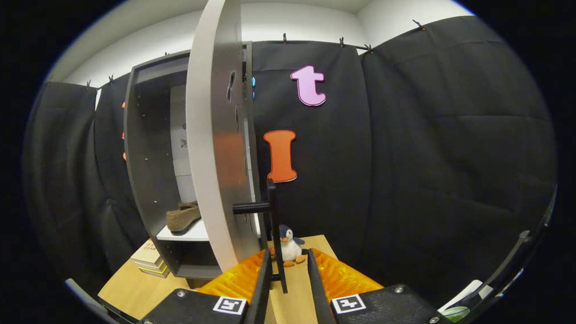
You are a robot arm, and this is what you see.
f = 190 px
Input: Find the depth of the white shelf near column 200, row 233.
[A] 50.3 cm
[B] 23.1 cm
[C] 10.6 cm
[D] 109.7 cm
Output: A
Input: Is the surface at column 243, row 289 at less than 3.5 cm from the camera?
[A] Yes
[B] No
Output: B
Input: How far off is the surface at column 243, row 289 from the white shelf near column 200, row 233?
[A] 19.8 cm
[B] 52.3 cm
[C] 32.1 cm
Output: B
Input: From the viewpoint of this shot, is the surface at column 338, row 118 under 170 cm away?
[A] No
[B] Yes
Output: B
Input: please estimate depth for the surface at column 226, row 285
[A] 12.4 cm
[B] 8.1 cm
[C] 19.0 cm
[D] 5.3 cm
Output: B
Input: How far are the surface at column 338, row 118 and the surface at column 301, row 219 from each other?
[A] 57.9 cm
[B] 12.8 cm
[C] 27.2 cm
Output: A
